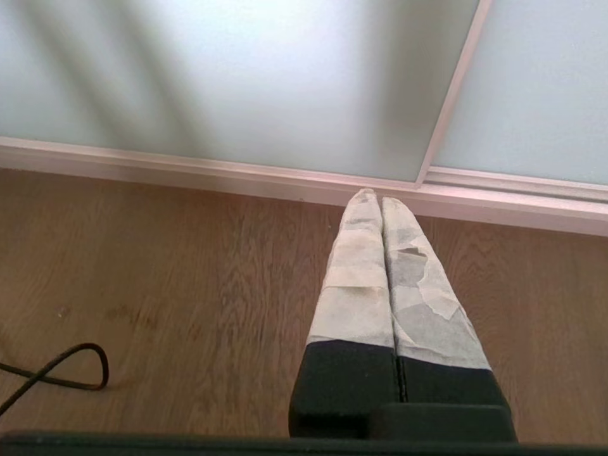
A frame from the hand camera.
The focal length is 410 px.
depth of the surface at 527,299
71.3 cm.
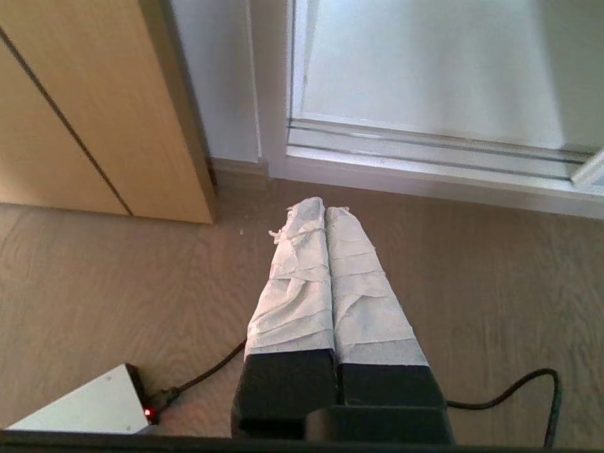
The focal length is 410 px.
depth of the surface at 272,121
68.1 cm.
